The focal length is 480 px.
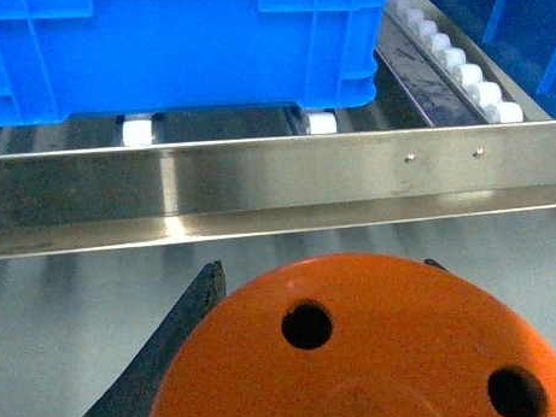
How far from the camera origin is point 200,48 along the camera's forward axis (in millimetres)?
336

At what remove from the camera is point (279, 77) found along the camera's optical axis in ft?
1.203

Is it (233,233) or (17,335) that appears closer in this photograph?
(233,233)

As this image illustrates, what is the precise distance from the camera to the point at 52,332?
24.02 inches

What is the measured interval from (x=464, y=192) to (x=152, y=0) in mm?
285

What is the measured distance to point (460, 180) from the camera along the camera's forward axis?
0.389 m

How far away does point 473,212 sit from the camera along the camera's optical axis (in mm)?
423

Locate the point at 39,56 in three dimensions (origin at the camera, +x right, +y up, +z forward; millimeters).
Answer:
(-159, 101, 312)

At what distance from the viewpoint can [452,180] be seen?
388 millimetres

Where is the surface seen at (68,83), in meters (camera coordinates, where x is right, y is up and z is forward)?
(-0.149, 0.089, 0.336)

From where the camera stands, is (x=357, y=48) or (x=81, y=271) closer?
(x=357, y=48)

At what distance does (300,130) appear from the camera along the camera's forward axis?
0.395 m

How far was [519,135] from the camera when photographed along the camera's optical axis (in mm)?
369

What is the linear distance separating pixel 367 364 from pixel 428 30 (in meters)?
0.559

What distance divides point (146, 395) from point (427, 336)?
0.044 meters

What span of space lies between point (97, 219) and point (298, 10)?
0.662 feet

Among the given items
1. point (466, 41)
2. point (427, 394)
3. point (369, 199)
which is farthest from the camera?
point (466, 41)

